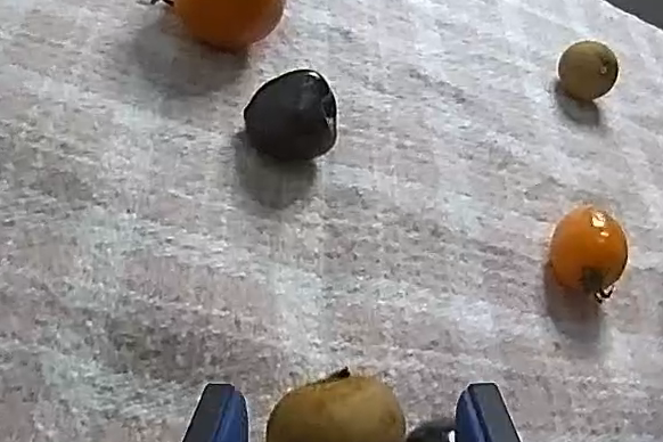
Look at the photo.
A gripper starting at the camera moves straight at a fixed speed. Which of the green fruit at x=338, y=430 or the dark round fruit at x=294, y=111 takes more time to reach?
A) the dark round fruit
B) the green fruit
Answer: A) the dark round fruit
If the camera may only move in a straight line, which of the green fruit at x=338, y=430 or the dark round fruit at x=294, y=111 is the shorter trip to bump?
A) the green fruit
B) the dark round fruit
Answer: A) the green fruit
